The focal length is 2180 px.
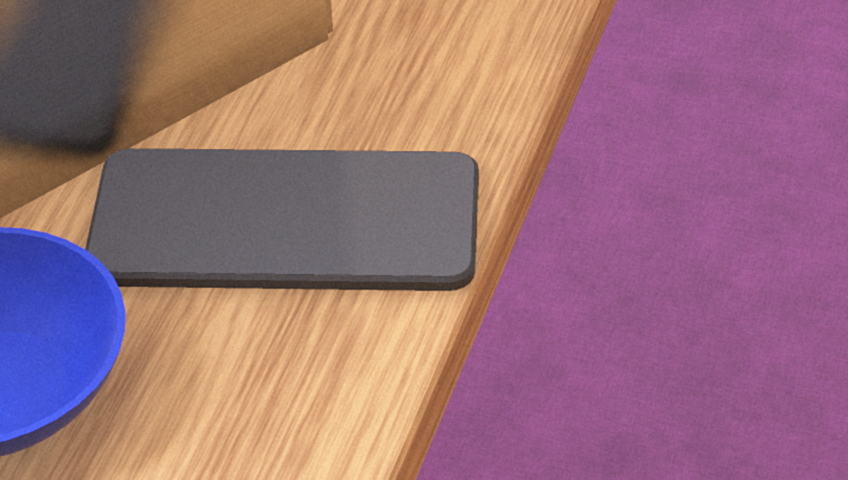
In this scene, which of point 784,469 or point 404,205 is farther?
point 784,469

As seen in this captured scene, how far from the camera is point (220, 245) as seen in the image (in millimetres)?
884

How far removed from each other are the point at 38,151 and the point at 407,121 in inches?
6.27

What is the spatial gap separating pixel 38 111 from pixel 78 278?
8.3cm

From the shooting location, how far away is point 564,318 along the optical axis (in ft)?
6.328

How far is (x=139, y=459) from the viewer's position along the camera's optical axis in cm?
81.6

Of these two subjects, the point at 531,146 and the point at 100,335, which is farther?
the point at 531,146

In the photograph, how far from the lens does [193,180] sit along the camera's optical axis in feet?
2.991

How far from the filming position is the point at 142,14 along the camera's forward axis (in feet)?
2.953

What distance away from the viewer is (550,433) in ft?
6.023

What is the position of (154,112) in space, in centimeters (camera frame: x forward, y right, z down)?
(93.7, -11.6, -5.5)

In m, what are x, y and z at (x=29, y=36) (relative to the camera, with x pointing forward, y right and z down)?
(0.865, -0.157, -0.081)

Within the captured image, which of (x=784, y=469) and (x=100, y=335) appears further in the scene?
(x=784, y=469)

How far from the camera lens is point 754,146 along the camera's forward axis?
6.825 ft

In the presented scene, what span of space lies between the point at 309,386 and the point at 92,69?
0.550 ft

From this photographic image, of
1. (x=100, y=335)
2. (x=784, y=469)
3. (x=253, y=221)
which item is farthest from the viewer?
(x=784, y=469)

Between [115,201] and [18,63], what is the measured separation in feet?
0.239

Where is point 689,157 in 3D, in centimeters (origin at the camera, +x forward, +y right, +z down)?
(207.2, 25.3, -7.9)

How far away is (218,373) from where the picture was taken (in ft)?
2.775

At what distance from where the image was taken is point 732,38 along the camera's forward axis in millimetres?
2194

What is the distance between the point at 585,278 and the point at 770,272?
16.7cm

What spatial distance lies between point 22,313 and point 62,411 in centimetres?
8.4

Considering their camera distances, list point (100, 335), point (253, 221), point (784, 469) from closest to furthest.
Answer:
point (100, 335) < point (253, 221) < point (784, 469)
